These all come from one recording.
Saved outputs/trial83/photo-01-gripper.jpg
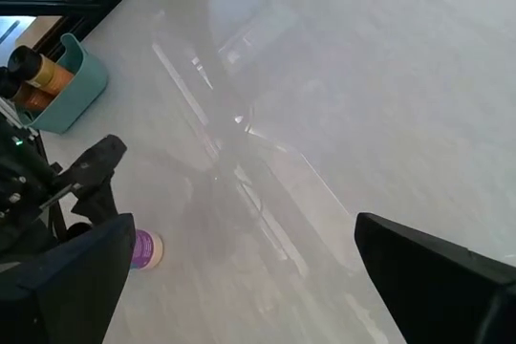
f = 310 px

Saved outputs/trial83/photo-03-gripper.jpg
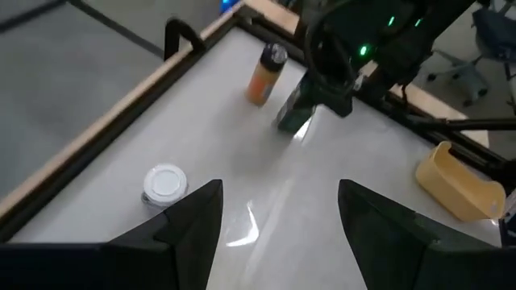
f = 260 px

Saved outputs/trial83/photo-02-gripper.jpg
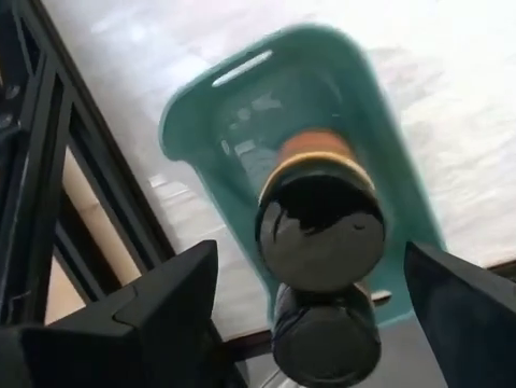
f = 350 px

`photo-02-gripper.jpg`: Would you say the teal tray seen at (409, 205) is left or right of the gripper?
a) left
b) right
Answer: b
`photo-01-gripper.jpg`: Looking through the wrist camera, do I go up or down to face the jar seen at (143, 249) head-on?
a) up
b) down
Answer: b
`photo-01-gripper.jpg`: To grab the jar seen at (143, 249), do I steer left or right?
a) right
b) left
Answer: b
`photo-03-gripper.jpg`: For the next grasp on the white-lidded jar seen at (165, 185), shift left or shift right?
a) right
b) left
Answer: b
